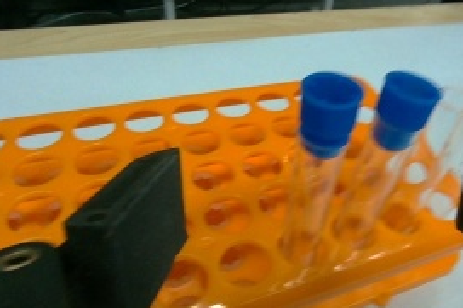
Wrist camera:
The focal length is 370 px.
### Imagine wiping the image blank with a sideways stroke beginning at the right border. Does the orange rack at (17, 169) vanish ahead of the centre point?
no

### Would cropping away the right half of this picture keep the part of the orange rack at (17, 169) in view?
yes

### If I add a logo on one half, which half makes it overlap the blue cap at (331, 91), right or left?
right

